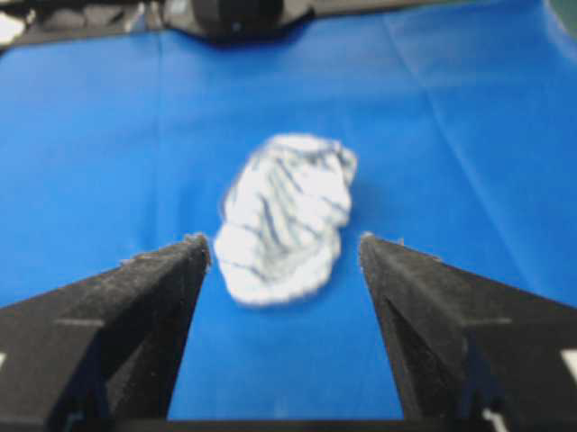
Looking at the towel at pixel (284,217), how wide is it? approximately 95 mm
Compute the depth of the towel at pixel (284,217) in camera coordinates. approximately 442 mm
